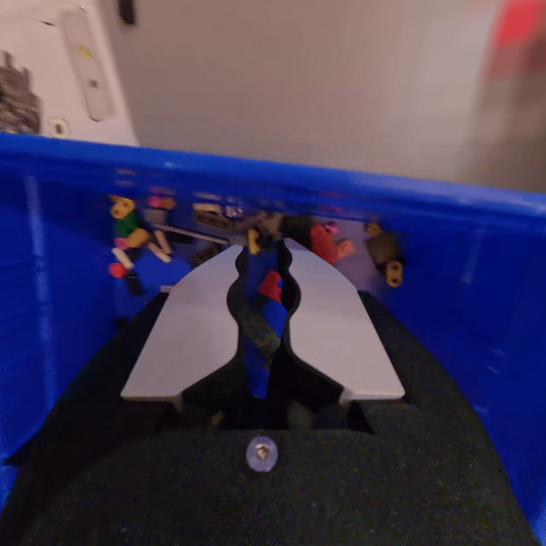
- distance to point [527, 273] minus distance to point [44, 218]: -38 mm.
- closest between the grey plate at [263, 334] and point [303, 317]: Point [303, 317].
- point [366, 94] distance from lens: 144 mm.
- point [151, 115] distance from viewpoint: 156 mm.
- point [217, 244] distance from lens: 171 mm.
